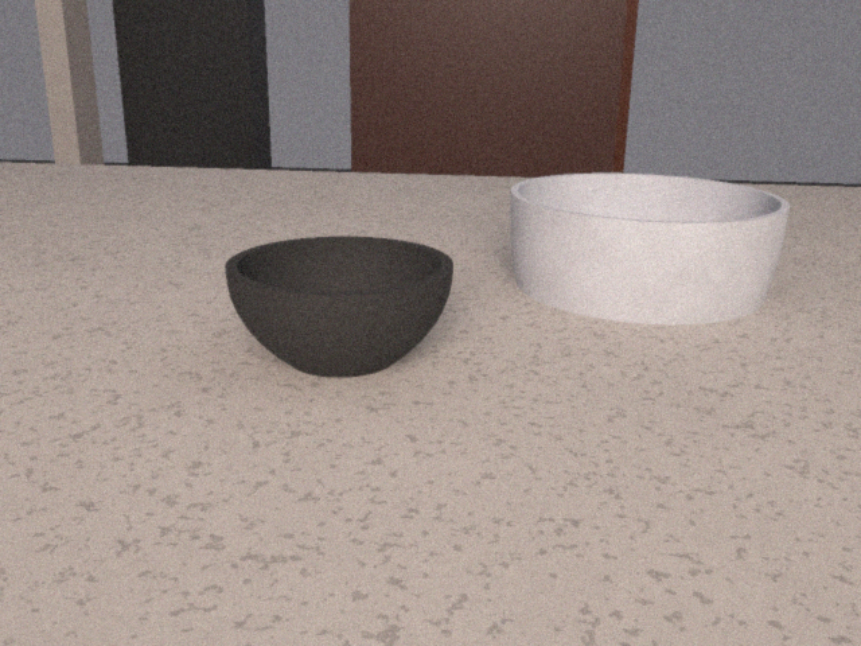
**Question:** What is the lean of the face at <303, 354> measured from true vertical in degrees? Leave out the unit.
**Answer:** 37

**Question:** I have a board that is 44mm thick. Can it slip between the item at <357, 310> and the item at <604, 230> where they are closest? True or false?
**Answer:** true

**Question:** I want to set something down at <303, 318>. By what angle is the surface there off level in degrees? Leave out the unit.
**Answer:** 79

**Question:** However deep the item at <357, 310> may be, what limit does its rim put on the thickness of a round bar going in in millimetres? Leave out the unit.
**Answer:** 81

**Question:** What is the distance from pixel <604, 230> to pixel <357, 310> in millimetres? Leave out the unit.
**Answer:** 141

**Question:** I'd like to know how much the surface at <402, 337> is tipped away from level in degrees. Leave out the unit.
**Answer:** 61

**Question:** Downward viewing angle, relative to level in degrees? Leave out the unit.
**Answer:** 19

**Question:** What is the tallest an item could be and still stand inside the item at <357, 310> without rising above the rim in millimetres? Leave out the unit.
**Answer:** 37

